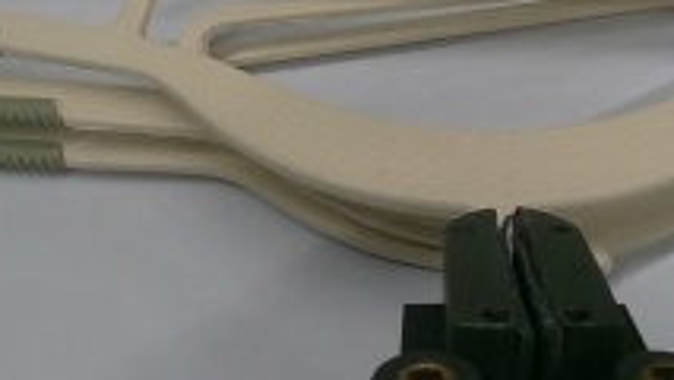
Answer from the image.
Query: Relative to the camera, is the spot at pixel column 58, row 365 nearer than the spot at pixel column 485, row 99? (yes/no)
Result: yes
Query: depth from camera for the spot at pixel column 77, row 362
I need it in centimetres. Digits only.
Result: 13.6
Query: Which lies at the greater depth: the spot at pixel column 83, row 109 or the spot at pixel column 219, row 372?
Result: spot at pixel column 83, row 109
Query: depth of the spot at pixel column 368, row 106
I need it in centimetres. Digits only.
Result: 16.0
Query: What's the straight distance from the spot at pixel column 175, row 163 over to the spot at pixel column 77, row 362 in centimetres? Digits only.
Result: 4.4
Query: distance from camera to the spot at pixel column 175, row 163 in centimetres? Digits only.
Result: 15.3
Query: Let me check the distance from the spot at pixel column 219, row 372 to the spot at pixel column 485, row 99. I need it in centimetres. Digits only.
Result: 8.3
